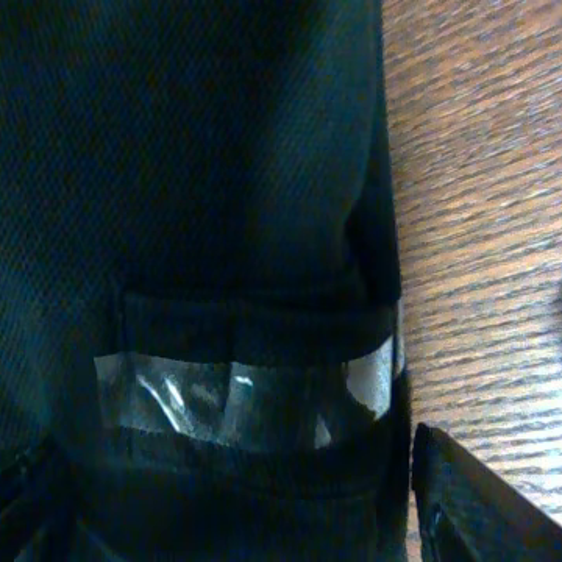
1. Are my fingertips within 8.2 centimetres of the black garment @ [141, 209]?
yes
